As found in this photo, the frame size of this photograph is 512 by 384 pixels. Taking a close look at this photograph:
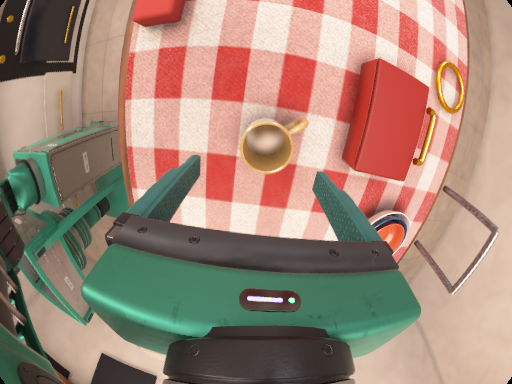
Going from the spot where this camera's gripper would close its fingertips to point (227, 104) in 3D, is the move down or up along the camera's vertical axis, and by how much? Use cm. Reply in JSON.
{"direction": "up", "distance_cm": 12.7}

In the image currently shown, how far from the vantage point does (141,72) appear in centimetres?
26.2

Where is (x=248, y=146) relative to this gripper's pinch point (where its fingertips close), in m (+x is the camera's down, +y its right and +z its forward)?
(-0.058, -0.016, 0.118)

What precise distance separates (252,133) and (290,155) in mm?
91

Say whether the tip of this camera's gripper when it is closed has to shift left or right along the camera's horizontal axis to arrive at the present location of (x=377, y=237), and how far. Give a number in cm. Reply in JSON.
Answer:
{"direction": "right", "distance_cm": 7.6}

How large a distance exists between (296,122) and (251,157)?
0.092m

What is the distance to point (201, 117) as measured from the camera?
30.8 cm

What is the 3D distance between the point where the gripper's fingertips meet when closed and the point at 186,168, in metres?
0.079

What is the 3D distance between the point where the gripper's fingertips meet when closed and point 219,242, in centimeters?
14.2

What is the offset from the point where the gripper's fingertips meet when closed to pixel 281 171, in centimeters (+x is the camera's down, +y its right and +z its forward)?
(-1.7, 4.5, 14.7)

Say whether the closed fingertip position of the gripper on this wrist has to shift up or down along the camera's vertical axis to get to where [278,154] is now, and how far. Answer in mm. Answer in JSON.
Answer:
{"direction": "up", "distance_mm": 42}

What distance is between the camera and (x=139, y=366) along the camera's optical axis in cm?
92.1

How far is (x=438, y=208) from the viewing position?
1321 mm

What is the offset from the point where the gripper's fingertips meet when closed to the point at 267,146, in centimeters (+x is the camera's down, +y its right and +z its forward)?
(-5.8, 1.7, 11.9)

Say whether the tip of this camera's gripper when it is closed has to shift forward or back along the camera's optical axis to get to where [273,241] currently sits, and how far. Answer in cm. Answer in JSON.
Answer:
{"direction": "back", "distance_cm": 13.0}

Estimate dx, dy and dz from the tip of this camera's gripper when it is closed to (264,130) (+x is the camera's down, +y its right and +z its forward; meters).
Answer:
(-0.084, 0.012, 0.106)

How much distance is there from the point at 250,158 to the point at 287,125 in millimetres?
82

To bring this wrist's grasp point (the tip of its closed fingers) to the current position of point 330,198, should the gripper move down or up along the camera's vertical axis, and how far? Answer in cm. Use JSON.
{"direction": "down", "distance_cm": 2.7}

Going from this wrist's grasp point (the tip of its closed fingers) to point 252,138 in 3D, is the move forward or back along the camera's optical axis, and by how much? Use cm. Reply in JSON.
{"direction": "forward", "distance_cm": 11.3}

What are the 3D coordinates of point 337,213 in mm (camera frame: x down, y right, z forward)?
(18, 67, 145)
